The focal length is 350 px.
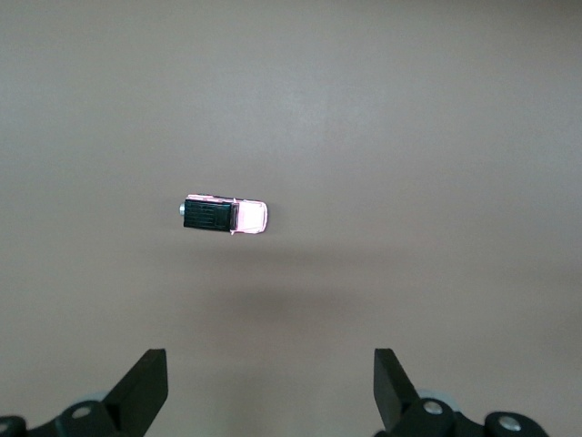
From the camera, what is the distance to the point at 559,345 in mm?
643

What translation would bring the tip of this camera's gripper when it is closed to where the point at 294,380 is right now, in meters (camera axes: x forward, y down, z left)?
(0.484, 0.228, -0.011)

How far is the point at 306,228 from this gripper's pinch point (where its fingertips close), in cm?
45.0

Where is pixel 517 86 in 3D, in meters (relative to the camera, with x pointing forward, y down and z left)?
(0.577, -0.224, -0.370)

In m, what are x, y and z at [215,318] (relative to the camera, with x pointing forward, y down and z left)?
(0.630, 0.171, 0.139)

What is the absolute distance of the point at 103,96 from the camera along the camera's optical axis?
57.0 cm

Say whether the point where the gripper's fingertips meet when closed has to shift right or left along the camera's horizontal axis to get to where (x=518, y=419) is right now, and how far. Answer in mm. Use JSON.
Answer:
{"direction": "right", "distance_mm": 73}

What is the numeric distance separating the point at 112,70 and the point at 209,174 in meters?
0.226

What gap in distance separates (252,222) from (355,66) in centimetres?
30.7

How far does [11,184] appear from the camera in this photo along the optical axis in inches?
23.11

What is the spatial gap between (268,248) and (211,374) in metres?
0.259

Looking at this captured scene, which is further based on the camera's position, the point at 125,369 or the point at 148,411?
the point at 125,369

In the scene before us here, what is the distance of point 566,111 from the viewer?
0.584m

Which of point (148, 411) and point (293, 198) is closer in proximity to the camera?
point (148, 411)

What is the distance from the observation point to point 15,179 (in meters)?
0.586

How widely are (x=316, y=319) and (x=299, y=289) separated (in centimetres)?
6.4

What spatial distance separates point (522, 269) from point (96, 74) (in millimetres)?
797

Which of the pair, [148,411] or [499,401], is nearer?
[148,411]

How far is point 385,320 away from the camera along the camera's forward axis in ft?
2.084

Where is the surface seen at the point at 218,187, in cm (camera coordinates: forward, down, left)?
(59.6, -6.0, 12.7)

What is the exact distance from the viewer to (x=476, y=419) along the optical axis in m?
0.662

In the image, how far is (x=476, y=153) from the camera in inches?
23.35

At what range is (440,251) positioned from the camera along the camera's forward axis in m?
0.617

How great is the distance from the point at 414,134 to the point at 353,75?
0.140 meters

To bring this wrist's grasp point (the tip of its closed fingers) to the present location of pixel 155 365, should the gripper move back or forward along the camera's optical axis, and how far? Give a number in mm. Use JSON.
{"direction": "back", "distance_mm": 25}
